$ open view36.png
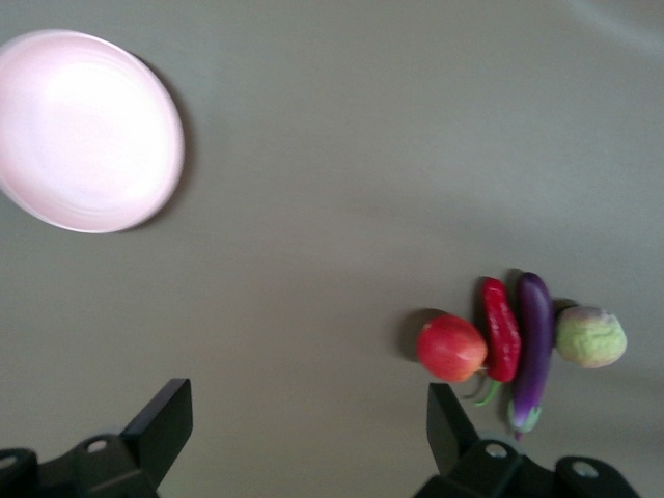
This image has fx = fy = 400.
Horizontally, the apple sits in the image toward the right.
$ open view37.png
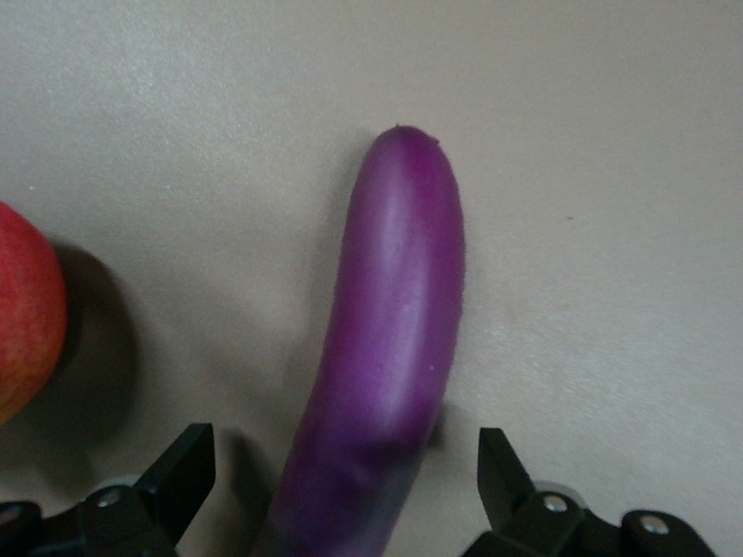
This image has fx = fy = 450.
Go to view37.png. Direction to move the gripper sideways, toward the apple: left.
